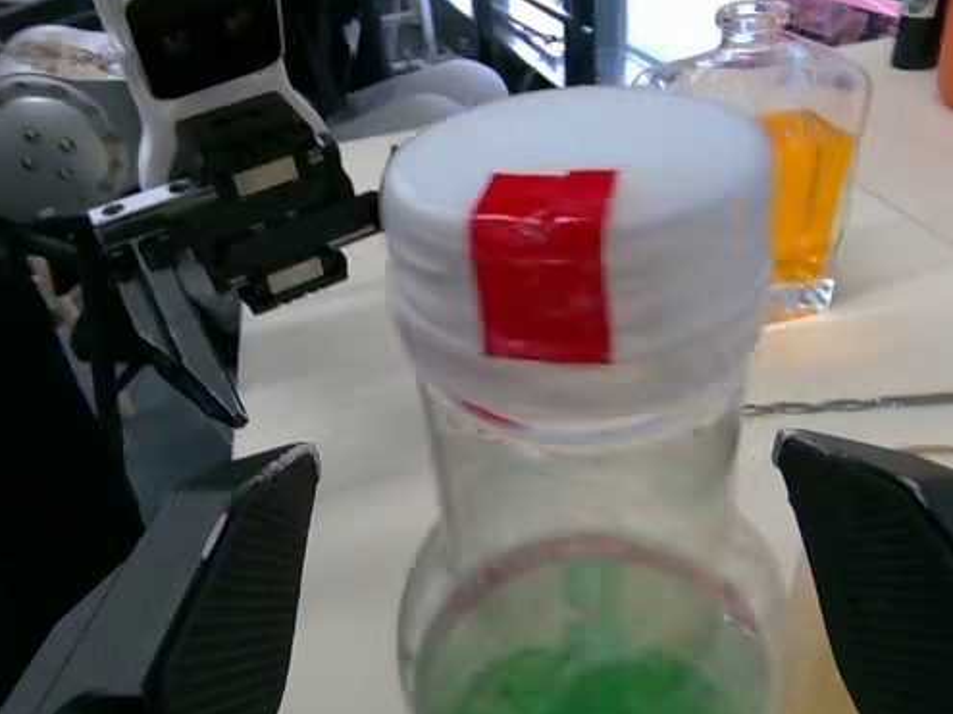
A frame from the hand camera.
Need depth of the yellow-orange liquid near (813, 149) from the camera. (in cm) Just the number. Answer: 32.2
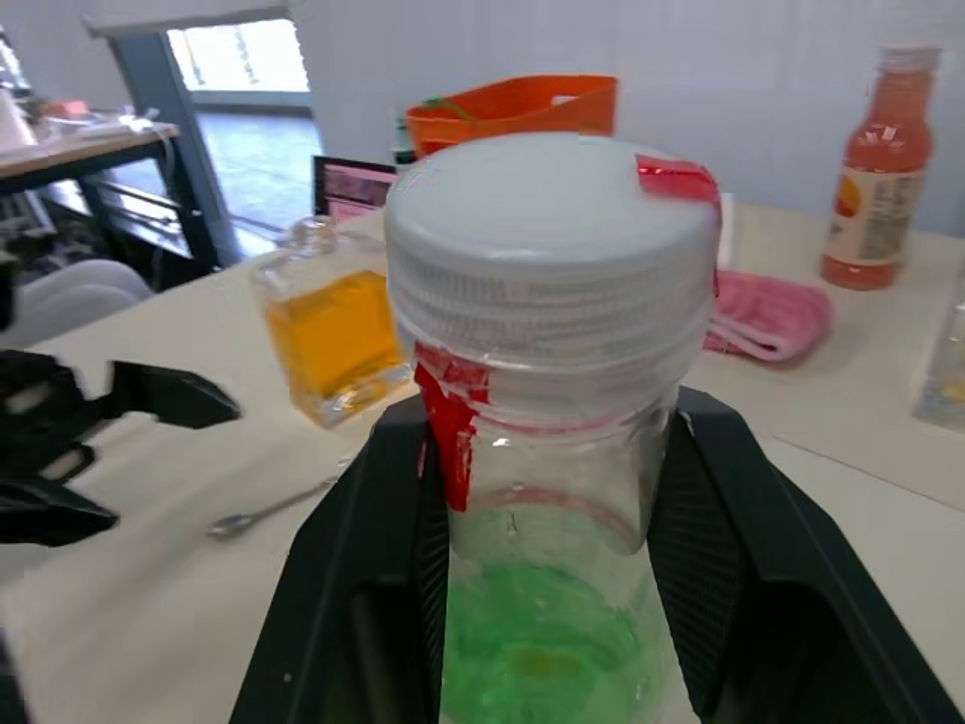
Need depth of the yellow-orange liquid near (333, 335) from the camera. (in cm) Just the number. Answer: 41.1
